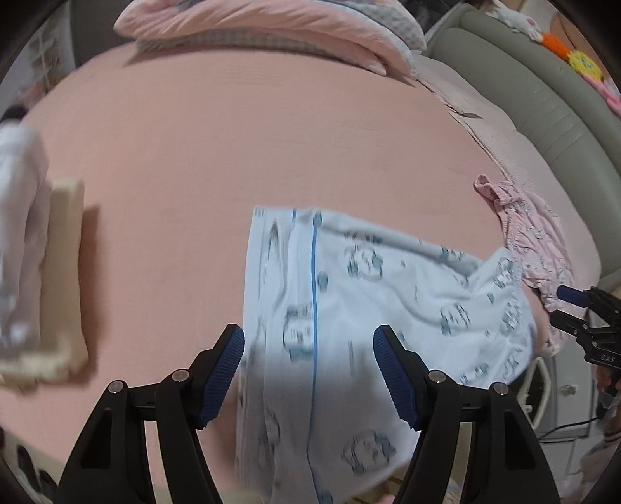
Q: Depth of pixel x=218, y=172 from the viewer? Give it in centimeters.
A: That's 25.0 centimeters.
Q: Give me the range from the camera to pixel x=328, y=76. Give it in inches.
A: 18.0 inches.
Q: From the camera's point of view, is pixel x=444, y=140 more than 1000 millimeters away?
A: No
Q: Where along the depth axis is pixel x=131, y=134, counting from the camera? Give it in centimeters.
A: I'd say 25.7 centimeters.
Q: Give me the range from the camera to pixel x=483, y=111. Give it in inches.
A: Approximately 23.1 inches.
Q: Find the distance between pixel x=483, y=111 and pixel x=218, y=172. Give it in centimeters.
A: Just about 96.6 centimeters.
